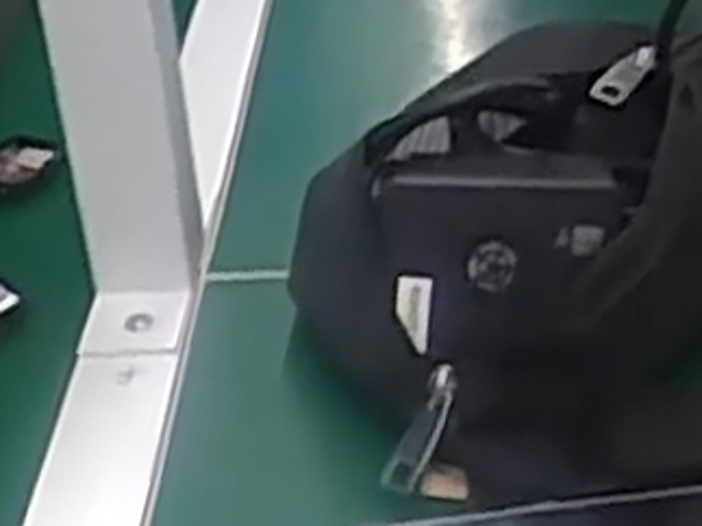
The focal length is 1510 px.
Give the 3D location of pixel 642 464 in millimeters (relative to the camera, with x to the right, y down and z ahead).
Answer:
(92, 64, 485)

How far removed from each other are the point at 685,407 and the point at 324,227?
13.6 centimetres

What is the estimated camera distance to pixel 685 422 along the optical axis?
49.1 cm

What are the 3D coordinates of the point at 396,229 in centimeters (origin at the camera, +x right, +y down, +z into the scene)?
(1.5, -1.1, 49.0)

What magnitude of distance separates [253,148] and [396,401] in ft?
0.860

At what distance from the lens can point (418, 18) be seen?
830 mm

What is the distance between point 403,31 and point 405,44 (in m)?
0.013

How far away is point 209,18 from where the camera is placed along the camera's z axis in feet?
3.108

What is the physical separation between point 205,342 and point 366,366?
0.282 ft

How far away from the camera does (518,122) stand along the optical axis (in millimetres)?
575

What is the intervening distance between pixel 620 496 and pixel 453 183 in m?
0.111

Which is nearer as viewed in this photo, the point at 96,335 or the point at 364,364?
the point at 364,364

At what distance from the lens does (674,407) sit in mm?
493

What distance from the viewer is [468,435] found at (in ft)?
1.614

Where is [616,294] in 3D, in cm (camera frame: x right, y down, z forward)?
(8.5, 1.0, 49.2)

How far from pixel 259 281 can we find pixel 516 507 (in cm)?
17.4

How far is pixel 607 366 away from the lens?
49.2 cm

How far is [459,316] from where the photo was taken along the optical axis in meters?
0.494

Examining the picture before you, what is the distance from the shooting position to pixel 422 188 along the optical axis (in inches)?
19.11
